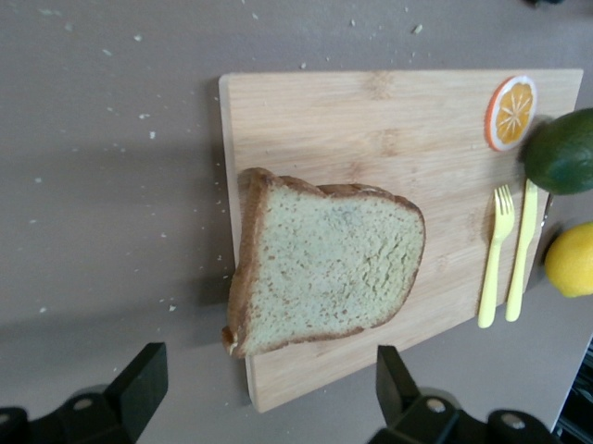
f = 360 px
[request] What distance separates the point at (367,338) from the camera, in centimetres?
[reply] Roughly 30 cm.
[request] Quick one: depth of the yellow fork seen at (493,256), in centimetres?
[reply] Roughly 34 cm.
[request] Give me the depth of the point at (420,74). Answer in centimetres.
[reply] Roughly 23 cm.
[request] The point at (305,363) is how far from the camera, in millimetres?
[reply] Roughly 276 mm.
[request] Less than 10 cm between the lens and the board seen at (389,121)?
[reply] No.
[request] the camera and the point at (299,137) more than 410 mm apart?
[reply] No.
